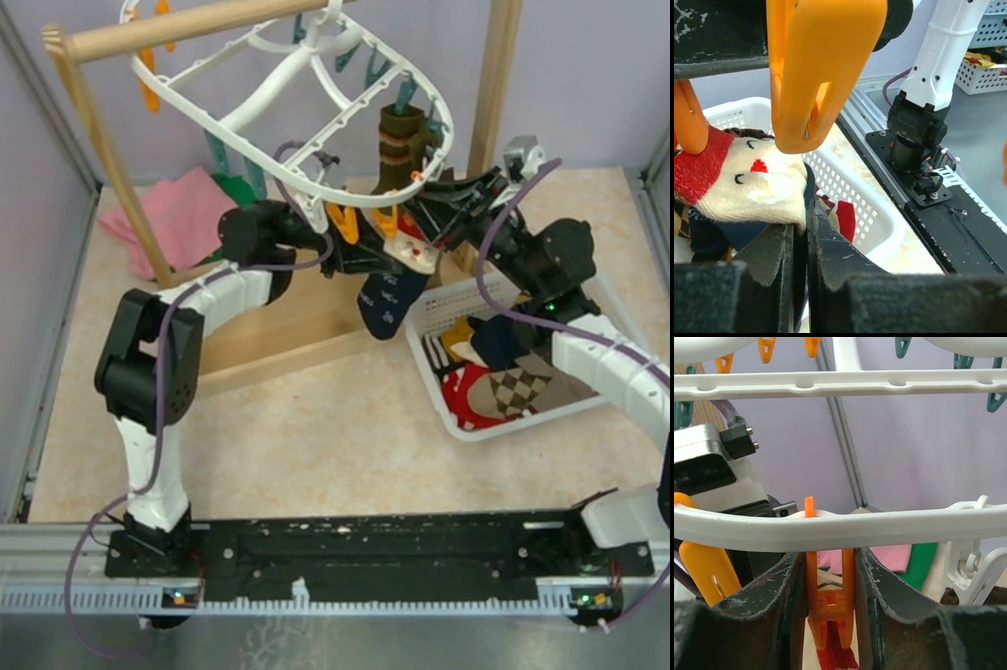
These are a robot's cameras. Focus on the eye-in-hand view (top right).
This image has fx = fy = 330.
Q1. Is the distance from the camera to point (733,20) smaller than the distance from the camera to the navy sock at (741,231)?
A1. Yes

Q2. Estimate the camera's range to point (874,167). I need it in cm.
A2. Its depth is about 62.4 cm.

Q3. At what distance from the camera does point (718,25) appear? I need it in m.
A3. The camera is 0.094 m from point (718,25).

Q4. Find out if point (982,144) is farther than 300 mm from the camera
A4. Yes

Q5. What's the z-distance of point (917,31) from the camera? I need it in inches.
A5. 32.2 in.

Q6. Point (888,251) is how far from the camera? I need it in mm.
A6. 370 mm, roughly.

